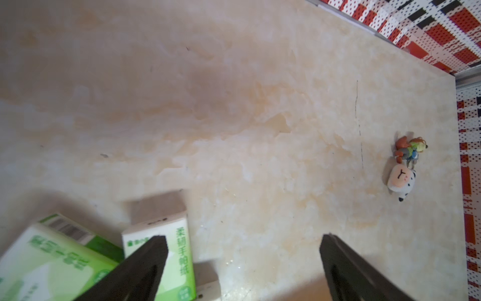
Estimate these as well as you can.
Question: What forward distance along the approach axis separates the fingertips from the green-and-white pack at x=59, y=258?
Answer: 1.4 centimeters

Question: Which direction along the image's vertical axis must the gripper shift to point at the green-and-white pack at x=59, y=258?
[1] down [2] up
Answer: 1

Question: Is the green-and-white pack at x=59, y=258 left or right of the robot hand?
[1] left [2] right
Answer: 1

